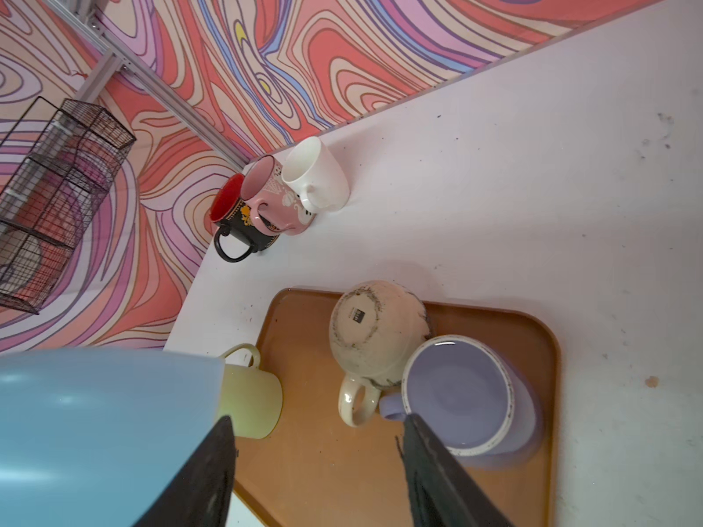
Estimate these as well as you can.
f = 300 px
[request] Need to know if the surface at [563, 276] is further from the camera than the surface at [333, 412]. Answer in JSON.
[reply] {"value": false}
[request] Need to know if the surface at [401, 471] is further from the camera than the surface at [400, 164]. Answer in JSON.
[reply] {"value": false}
[request] Need to know if the surface at [650, 156] is further from the camera than the surface at [107, 342]. Answer in JSON.
[reply] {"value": false}
[request] What is the depth value of the surface at [252, 405]? (in centimeters) Answer in JSON.
[reply] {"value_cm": 37.1}
